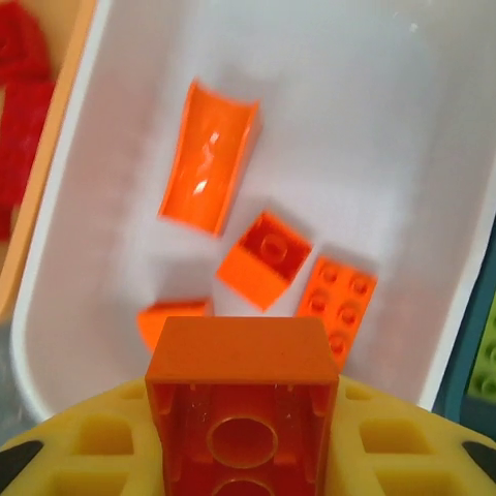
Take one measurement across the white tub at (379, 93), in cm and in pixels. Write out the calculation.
Actual span ≈ 17.1 cm
Edge pixels: (40, 210), (495, 210)
Span in the image = 495 - 40 = 455 px
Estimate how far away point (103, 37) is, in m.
0.15
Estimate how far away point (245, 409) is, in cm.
6.9
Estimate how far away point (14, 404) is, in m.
0.23
